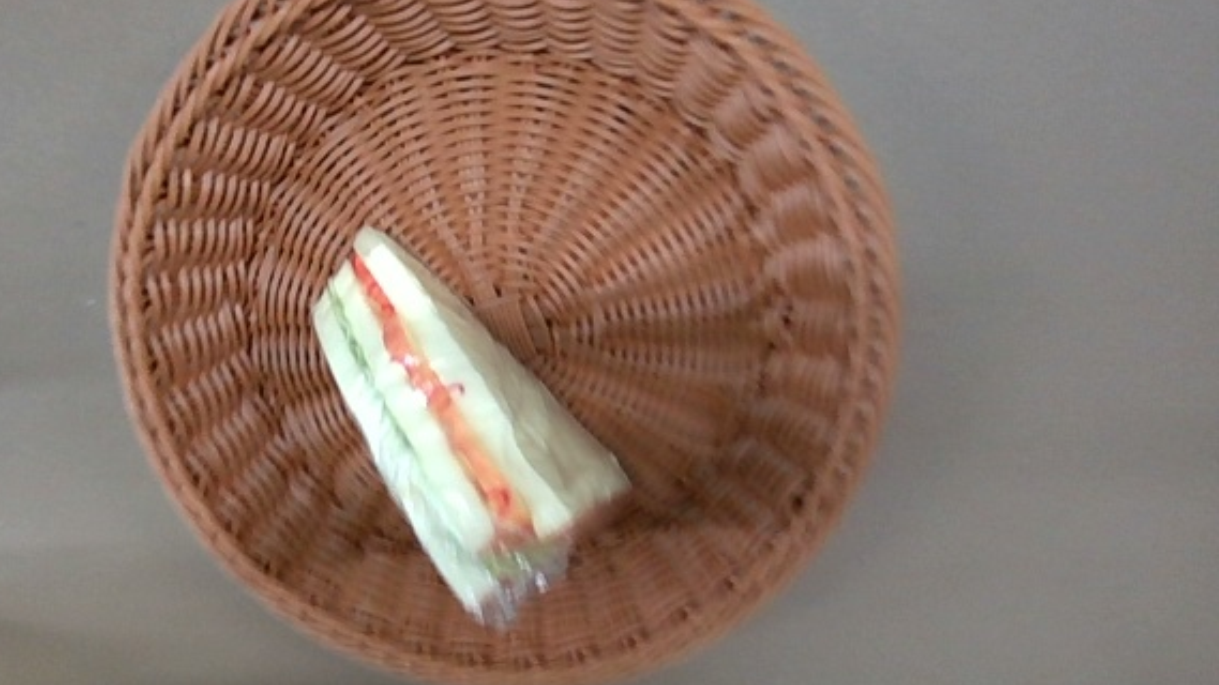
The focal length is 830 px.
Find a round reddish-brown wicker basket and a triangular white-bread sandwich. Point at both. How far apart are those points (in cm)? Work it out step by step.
Round reddish-brown wicker basket: pixel (748, 200), depth ~ 32.0 cm
Triangular white-bread sandwich: pixel (465, 431), depth ~ 27.3 cm
Difference in the image plane ~ 13.8 cm
Depth difference = 32.0 - 27.3 = 4.7 cm
Distance = sqrt(difference in the image plane**2 + depth difference**2) = sqrt(13.8**2 + 4.7**2) = 14.6 cm
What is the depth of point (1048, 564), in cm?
37.7
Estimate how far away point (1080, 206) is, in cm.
32.8
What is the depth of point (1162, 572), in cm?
37.5
